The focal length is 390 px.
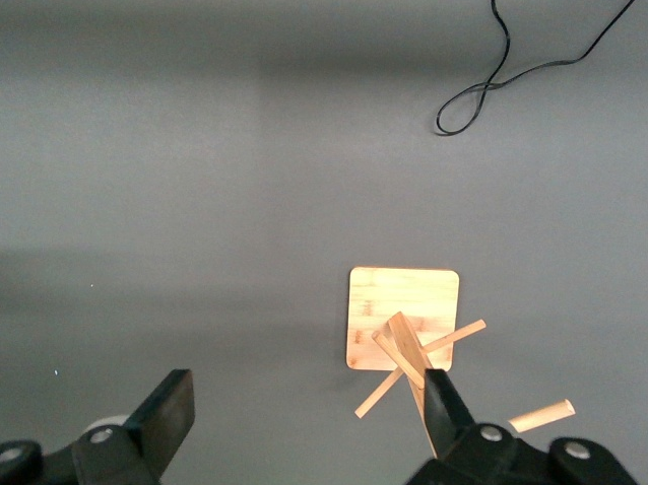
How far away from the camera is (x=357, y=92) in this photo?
0.561 metres

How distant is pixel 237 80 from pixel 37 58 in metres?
0.290

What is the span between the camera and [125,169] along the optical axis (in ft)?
1.911

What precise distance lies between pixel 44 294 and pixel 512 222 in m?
0.728

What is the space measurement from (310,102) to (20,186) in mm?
452

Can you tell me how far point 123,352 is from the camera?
2.040 feet

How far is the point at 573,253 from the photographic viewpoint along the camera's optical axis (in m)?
0.586

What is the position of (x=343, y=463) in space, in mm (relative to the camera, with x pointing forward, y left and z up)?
(639, -33, -363)

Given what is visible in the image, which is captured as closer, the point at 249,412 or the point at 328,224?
the point at 328,224

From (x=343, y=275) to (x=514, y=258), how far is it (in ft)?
0.850

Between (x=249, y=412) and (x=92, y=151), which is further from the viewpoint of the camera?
(x=249, y=412)

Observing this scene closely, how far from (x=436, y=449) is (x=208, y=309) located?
525mm

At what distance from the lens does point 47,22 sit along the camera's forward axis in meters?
0.557

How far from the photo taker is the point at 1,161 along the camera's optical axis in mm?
585

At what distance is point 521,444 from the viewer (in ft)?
0.341

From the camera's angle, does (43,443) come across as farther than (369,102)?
Yes

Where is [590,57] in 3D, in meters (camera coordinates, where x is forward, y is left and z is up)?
(0.548, -0.376, 0.262)

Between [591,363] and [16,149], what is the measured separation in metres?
0.938

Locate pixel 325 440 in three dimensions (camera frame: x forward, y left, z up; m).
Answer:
(0.634, -0.003, -0.323)

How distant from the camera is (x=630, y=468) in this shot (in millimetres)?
631

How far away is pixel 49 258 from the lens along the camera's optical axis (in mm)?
604
